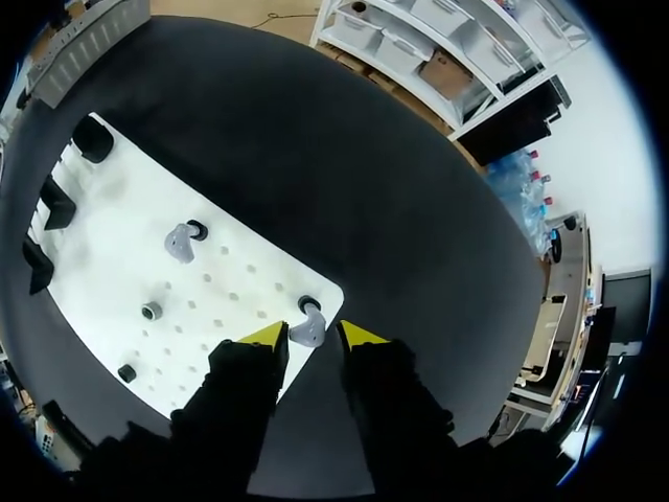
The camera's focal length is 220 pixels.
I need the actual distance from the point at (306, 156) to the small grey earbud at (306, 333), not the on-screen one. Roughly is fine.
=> ~12 cm
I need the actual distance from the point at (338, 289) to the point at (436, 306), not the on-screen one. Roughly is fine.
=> ~10 cm
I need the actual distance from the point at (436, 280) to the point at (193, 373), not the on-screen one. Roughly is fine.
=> ~20 cm
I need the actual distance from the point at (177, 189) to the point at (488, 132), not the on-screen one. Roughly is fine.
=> ~168 cm
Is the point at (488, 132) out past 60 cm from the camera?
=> Yes
